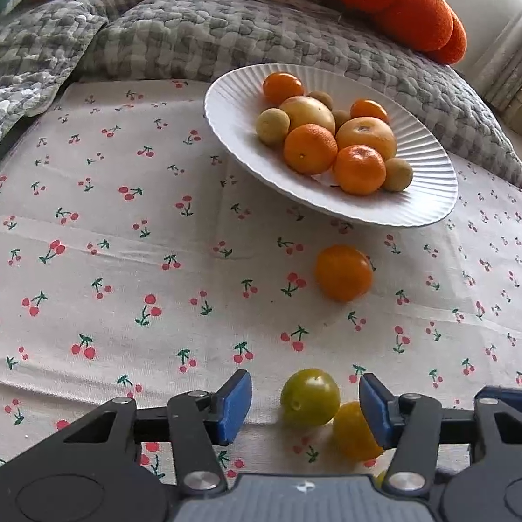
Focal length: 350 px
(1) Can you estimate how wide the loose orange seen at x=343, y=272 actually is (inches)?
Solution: Maybe 1.4 in.
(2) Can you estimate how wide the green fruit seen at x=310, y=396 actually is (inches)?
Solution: Maybe 1.1 in.
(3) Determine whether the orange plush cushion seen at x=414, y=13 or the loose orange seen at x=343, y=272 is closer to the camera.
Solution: The loose orange, I think.
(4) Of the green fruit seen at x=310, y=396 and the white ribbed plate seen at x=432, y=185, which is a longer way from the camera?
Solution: The white ribbed plate, it's more distant.
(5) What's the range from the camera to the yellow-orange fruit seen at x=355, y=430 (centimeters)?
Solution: The camera is 15.8 cm from the yellow-orange fruit seen at x=355, y=430.
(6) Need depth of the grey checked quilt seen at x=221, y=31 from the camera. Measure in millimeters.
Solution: It's about 261 mm away.
